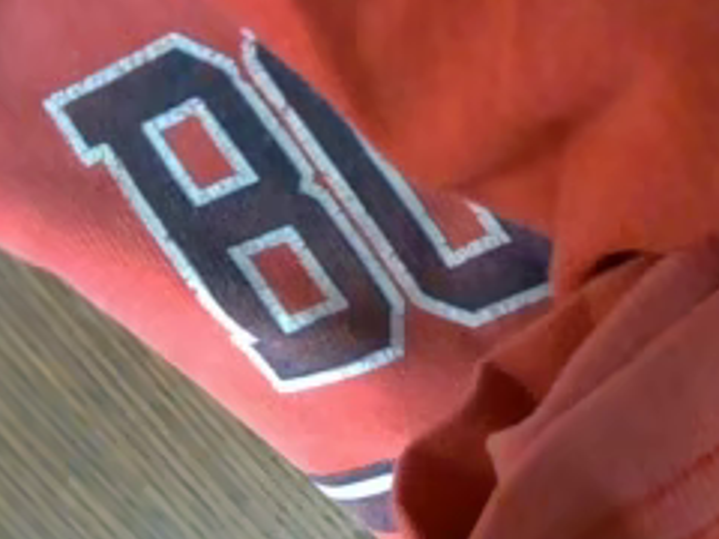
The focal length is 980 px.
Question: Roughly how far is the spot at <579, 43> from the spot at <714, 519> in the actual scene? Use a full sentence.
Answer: The vector from the spot at <579, 43> to the spot at <714, 519> has a length of 5.0 cm.

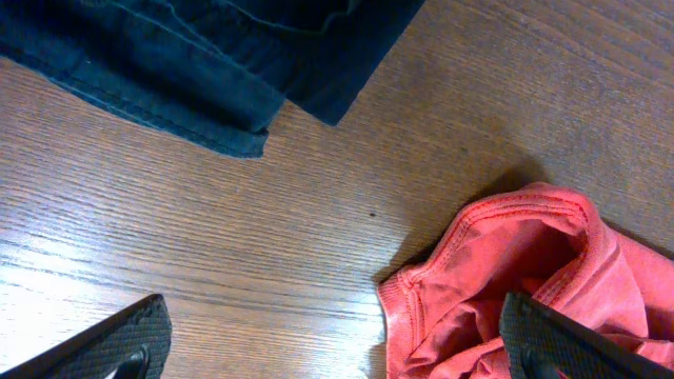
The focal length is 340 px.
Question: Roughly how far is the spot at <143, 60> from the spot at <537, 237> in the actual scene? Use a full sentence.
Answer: The vector from the spot at <143, 60> to the spot at <537, 237> has a length of 18.1 cm.

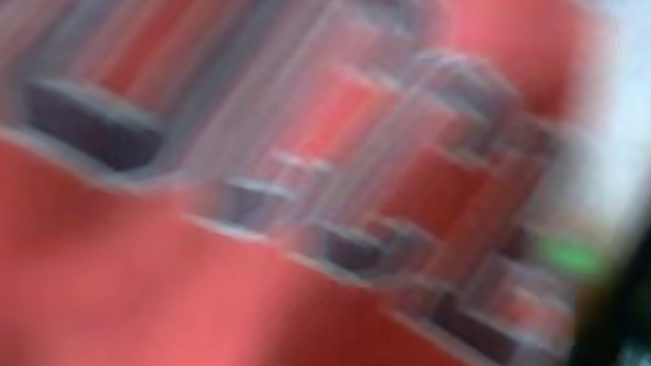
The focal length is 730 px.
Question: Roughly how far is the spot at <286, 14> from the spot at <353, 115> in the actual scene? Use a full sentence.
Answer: The vector from the spot at <286, 14> to the spot at <353, 115> has a length of 4.6 cm.

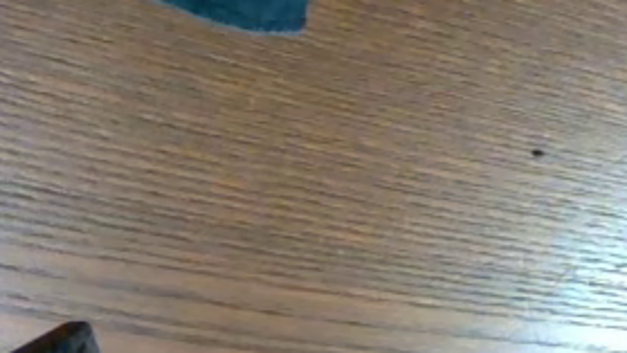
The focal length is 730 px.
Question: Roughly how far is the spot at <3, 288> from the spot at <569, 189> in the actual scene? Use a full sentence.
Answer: The vector from the spot at <3, 288> to the spot at <569, 189> has a length of 12.9 cm.

